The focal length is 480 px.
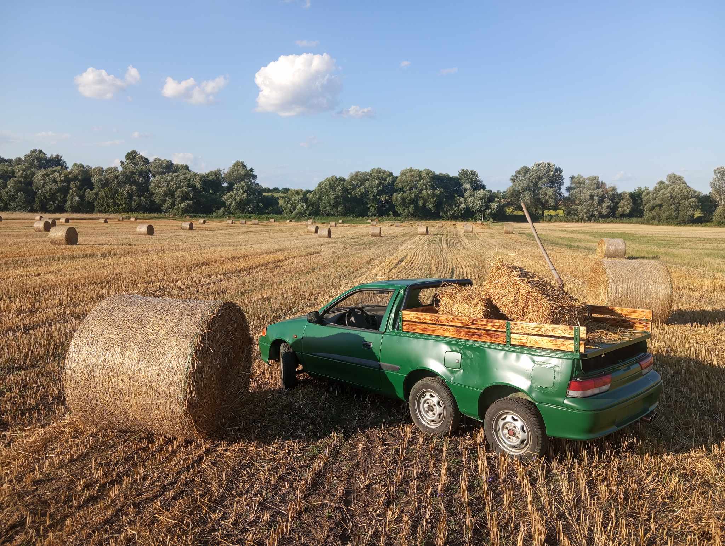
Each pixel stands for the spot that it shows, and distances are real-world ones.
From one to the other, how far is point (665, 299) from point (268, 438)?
8.66m

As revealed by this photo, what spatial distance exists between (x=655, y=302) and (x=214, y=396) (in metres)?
8.92

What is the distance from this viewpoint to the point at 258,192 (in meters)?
75.4

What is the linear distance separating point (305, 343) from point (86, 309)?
271 inches

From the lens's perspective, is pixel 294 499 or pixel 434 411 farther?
pixel 434 411

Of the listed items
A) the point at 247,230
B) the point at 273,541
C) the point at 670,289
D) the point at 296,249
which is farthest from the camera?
the point at 247,230

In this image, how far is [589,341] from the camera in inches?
176

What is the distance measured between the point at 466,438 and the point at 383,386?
3.47ft

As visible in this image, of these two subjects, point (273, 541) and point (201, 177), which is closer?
point (273, 541)

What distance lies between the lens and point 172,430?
15.3ft

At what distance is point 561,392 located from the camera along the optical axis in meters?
4.04

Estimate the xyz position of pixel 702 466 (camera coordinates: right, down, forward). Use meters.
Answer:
(2.99, 1.71, 4.25)

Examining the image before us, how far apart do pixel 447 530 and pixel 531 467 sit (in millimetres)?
1187

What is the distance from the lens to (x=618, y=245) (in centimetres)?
2133

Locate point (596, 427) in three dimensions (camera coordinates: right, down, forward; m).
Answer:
(1.95, 1.29, 4.00)

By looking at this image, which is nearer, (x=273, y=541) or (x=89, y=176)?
(x=273, y=541)

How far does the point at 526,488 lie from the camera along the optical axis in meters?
3.93

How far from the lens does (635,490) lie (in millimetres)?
3918

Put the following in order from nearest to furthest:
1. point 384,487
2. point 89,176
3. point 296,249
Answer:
1. point 384,487
2. point 296,249
3. point 89,176

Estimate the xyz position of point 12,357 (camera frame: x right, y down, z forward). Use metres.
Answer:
(-5.16, 1.25, 7.11)

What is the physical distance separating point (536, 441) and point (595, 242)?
117ft

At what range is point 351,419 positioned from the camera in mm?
5438

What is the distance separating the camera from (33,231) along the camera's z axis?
3512 centimetres
